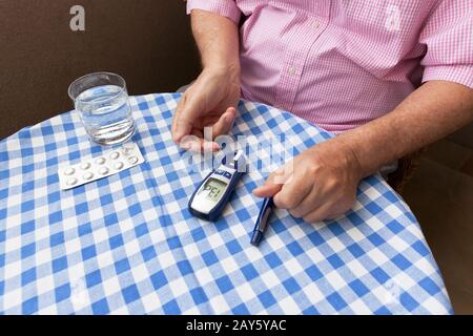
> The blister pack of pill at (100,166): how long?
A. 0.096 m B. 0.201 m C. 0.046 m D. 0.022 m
A
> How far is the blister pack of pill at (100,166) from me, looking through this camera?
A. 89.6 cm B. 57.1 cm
B
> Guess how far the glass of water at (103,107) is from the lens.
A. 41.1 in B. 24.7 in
B
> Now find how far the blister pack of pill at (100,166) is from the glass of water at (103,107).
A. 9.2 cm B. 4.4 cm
A
